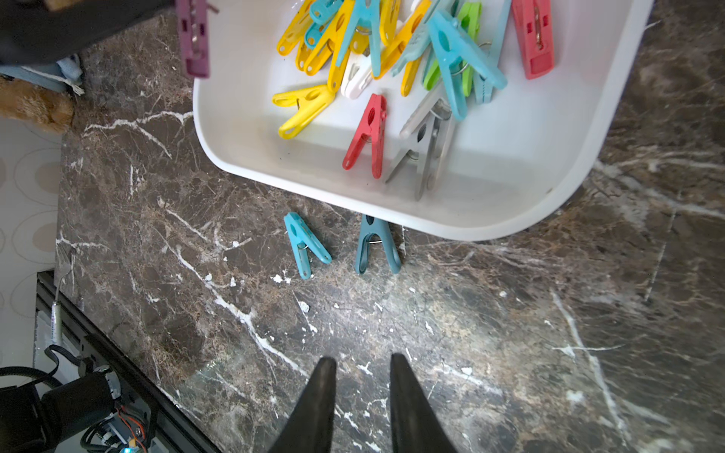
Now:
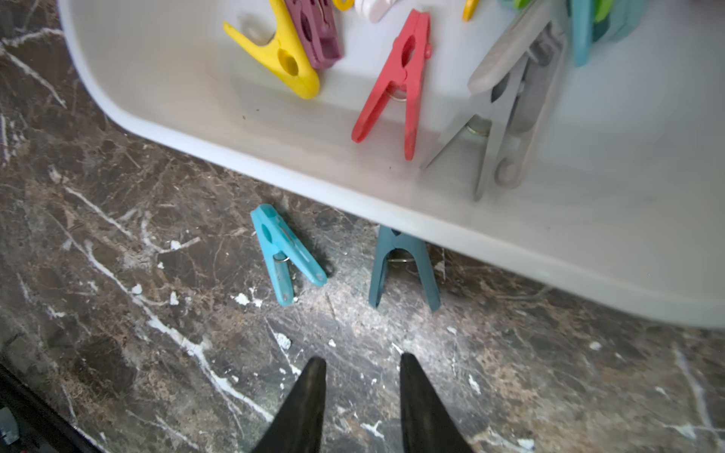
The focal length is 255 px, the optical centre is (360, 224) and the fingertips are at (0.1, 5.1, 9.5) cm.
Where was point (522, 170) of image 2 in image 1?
[436, 181]
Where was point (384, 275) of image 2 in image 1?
[366, 253]
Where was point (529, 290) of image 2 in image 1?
[458, 258]
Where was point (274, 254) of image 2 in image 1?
[298, 243]
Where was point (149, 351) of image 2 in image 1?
[214, 322]
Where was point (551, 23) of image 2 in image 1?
[440, 98]
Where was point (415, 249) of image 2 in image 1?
[383, 234]
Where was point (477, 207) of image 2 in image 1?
[419, 203]
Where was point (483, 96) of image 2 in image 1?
[412, 139]
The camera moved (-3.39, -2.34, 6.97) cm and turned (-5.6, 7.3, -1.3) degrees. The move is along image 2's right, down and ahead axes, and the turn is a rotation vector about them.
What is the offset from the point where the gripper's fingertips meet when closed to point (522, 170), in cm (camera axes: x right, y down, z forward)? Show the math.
In image 1: (436, 181)
Lens distortion: small
Corrected for the turn = (436, 181) rotated by (5.6, -7.3, 1.3) degrees = (404, 158)
Parallax in x = 404 - 522 = -118 px
Pixels from centre = 404 - 360 = 44 px
Depth = (focal length * move right - pixels from centre * move ahead) / parallax = (255 * (-3.39) - 44 * 6.97) / (-118) = (-864.45 - 306.68) / (-118) = -1171.13 / (-118) = 9.9 cm
Right of the camera = (x - centre x) * depth / focal length = (522 - 360) * 9.9 / 255 = 6.3 cm
Down from the camera = (y - centre y) * depth / focal length = (170 - 224) * 9.9 / 255 = -2.1 cm
From the fingertips = (right, down, depth) - fingertips = (6.3, -2.1, 9.9) - (0.1, 5.1, 9.5) = (6.2, -7.2, 0.4) cm
If I closed now, would that point be between the fingertips? no
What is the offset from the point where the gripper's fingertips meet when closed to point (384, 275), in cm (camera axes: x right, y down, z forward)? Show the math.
In image 1: (366, 253)
Lens distortion: small
Corrected for the turn = (366, 253) rotated by (5.6, -7.3, 1.3) degrees = (333, 228)
Parallax in x = 333 - 384 = -51 px
Pixels from centre = 333 - 360 = -27 px
Depth = (focal length * move right - pixels from centre * move ahead) / parallax = (255 * (-3.39) - (-27) * 6.97) / (-51) = (-864.45 - (-188.19)) / (-51) = -676.26 / (-51) = 13.3 cm
Right of the camera ≈ 1.2 cm
Down from the camera ≈ 2.4 cm
From the fingertips = (right, down, depth) - fingertips = (1.2, 2.4, 13.3) - (0.1, 5.1, 9.5) = (1.1, -2.7, 3.8) cm
If I closed now, would that point be between the fingertips? no
